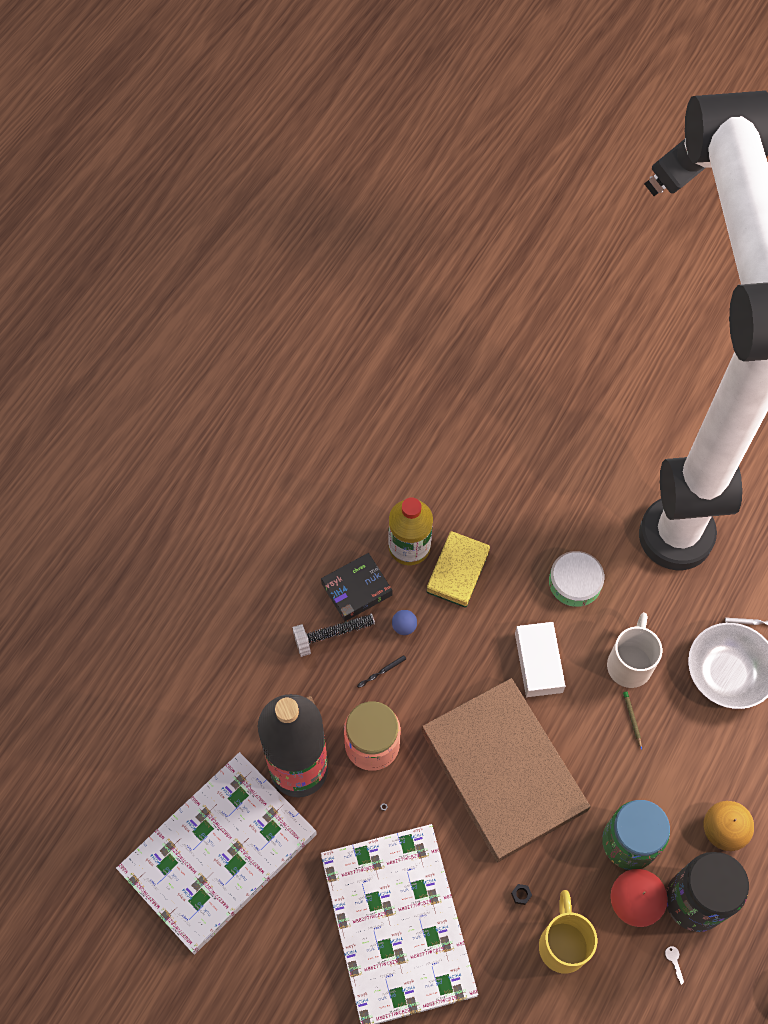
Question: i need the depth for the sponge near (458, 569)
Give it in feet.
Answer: 7.1

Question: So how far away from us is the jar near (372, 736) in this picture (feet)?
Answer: 6.5

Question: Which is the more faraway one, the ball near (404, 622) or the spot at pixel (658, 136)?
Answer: spot at pixel (658, 136)

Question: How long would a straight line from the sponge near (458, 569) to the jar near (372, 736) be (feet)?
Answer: 1.1

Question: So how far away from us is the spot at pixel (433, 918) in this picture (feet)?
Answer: 6.4

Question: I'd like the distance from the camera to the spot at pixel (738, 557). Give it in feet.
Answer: 7.2

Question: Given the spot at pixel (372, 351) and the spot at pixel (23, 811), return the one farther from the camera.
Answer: spot at pixel (372, 351)

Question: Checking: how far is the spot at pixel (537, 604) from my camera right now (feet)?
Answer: 7.1

